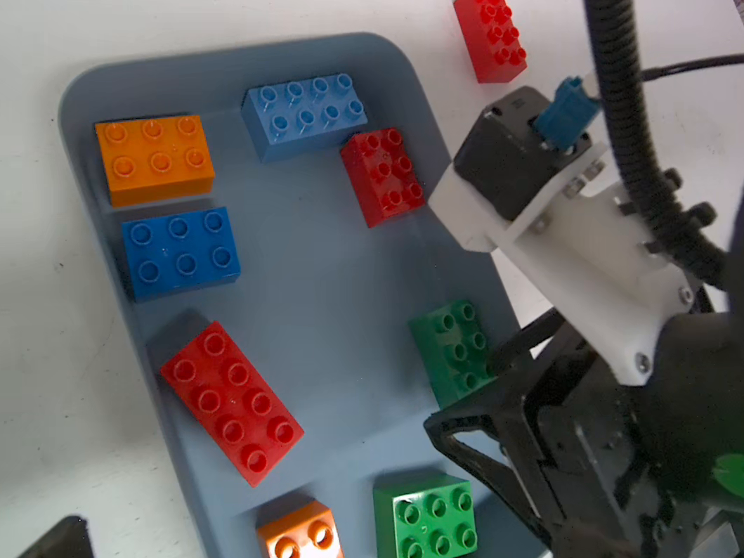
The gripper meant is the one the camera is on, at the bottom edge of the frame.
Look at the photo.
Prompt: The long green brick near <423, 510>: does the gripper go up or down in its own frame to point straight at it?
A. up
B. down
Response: B. down

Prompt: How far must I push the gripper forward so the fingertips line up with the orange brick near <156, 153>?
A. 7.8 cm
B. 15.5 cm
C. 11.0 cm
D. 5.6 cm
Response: B. 15.5 cm

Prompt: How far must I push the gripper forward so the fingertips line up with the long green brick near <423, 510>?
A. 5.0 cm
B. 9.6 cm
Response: B. 9.6 cm

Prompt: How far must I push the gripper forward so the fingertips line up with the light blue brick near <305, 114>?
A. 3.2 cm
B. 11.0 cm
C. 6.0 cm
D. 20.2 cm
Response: D. 20.2 cm

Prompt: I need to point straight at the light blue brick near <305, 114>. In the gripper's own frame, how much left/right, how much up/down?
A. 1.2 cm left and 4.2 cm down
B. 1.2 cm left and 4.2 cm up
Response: B. 1.2 cm left and 4.2 cm up

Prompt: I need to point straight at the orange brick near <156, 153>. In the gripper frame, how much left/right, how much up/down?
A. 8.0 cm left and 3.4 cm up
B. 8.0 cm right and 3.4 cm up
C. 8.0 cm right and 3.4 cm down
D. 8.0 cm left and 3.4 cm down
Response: A. 8.0 cm left and 3.4 cm up

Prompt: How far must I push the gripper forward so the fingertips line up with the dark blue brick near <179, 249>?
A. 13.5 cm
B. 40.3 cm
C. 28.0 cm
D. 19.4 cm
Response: A. 13.5 cm

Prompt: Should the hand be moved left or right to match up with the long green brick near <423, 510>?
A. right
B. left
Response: A. right

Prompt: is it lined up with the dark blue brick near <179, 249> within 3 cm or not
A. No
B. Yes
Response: A. No

